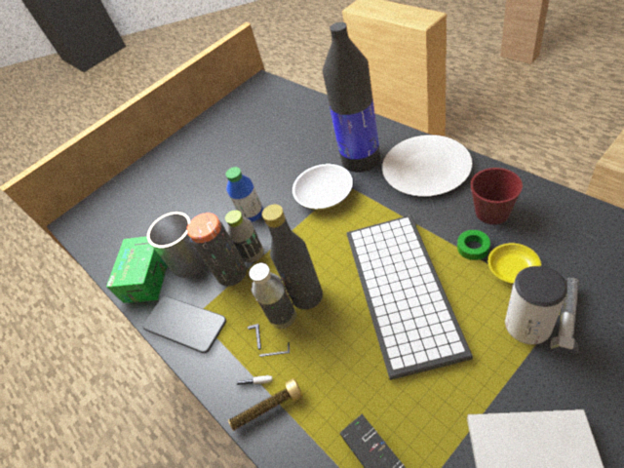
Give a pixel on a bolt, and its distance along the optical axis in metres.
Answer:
(266,405), 0.706 metres

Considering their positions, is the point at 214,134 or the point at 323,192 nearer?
the point at 323,192

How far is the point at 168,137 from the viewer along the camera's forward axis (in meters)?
1.254

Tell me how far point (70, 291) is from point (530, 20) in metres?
2.465

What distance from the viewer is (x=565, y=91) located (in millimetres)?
2176

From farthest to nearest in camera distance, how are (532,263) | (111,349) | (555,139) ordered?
1. (555,139)
2. (111,349)
3. (532,263)

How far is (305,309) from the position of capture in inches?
32.43

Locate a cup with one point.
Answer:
(494, 190)

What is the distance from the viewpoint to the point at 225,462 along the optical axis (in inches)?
56.73

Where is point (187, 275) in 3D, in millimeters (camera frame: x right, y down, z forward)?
(-249, 83, 925)

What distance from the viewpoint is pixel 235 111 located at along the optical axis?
126.6 centimetres

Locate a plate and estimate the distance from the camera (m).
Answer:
[427,165], 0.980 m

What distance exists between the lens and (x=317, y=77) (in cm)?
269.2

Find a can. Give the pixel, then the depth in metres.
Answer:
[535,303], 0.616 metres

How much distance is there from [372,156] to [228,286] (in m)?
0.408

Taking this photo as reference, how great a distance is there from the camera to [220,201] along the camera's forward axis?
1051mm

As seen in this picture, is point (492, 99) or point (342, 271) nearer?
point (342, 271)

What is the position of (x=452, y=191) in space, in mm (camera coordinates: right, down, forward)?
(282, -85, 926)

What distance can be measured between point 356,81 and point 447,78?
70.32 inches

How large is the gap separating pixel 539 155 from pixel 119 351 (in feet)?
6.198

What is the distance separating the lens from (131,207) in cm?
110.4
